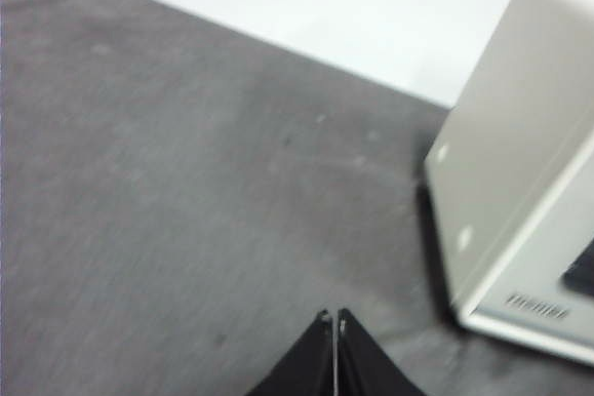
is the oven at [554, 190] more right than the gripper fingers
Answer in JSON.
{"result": true}
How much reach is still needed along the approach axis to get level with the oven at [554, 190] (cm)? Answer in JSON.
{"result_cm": 12.2}
